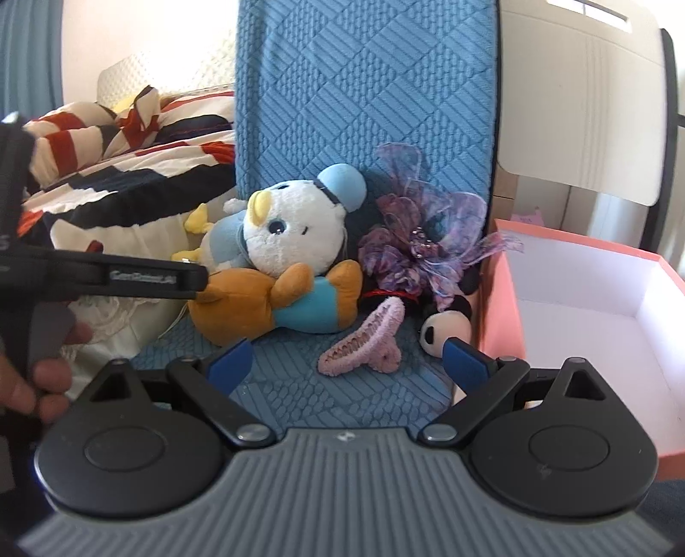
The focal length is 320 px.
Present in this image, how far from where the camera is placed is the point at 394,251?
349 mm

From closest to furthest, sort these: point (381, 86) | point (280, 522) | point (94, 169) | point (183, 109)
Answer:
point (280, 522) → point (381, 86) → point (94, 169) → point (183, 109)

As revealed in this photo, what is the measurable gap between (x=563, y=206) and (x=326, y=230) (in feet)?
3.666

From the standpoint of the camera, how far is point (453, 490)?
41 mm

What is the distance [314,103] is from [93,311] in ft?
1.168

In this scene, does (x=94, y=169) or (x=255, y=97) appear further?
(x=94, y=169)

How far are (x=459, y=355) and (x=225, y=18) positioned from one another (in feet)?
4.462

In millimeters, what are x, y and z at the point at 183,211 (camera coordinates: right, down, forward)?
(-229, -77, 380)

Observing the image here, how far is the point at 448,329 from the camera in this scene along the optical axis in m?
0.305

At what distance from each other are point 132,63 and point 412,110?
1532mm

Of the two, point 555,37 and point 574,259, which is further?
point 574,259

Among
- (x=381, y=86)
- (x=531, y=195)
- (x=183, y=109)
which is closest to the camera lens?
(x=381, y=86)

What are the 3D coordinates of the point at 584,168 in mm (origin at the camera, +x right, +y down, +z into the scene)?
(319, -136, 325)

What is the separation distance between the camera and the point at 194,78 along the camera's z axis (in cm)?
98.4

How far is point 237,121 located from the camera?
1.260 ft

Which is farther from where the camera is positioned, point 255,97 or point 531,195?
point 531,195

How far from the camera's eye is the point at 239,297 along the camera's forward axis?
299mm

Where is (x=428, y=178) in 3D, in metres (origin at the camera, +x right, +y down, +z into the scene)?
(0.088, -0.102, 0.342)

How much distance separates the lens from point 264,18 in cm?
31.5

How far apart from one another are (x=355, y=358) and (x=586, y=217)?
3.354 ft

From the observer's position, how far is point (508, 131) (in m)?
0.338

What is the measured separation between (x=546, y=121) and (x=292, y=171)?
34.8cm

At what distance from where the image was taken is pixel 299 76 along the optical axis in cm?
34.1
